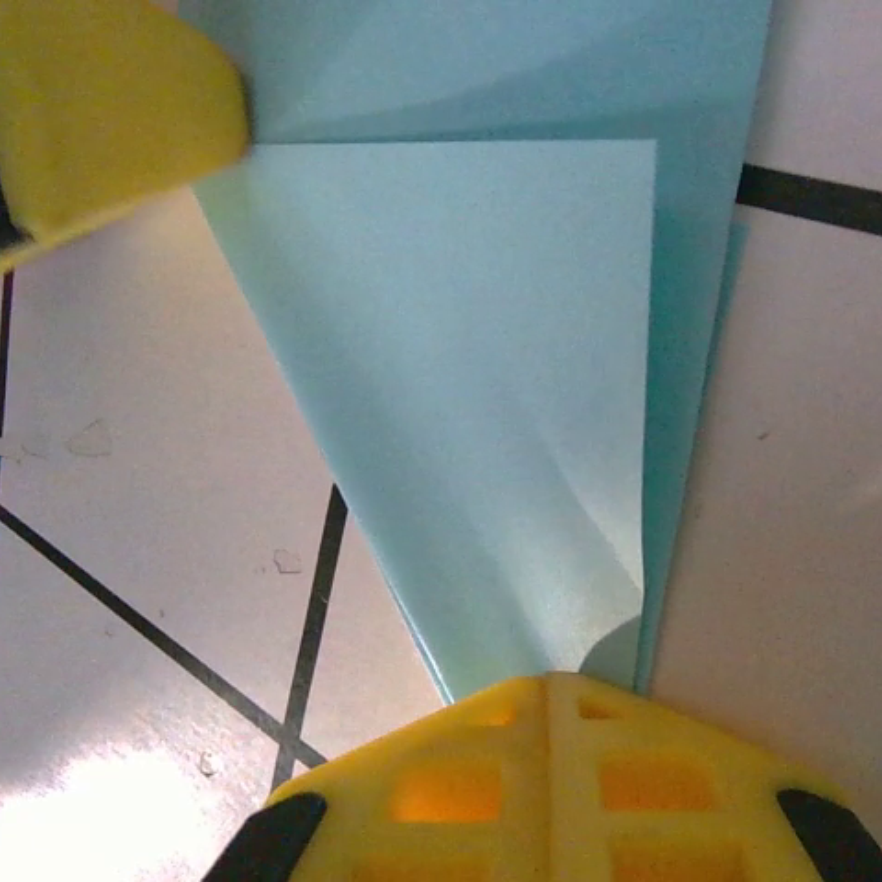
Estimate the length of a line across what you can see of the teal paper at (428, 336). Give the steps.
True span ≈ 7.1 cm
Opposite edges: (426, 145), (434, 665)
Span in pixels = √((434 - 426)² + (665 - 145)²) = 520 px
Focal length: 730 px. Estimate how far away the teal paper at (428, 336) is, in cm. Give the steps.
Depth = focal length × true span / span in pixels = 730 × 7.1 / 520 = 10.0 cm
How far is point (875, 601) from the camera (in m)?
0.074
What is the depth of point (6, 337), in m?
0.153
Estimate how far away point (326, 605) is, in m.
0.114
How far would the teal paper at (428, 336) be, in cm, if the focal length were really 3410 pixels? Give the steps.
Depth = focal length × true span / span in pixels = 3410 × 7.1 / 520 = 46.6 cm
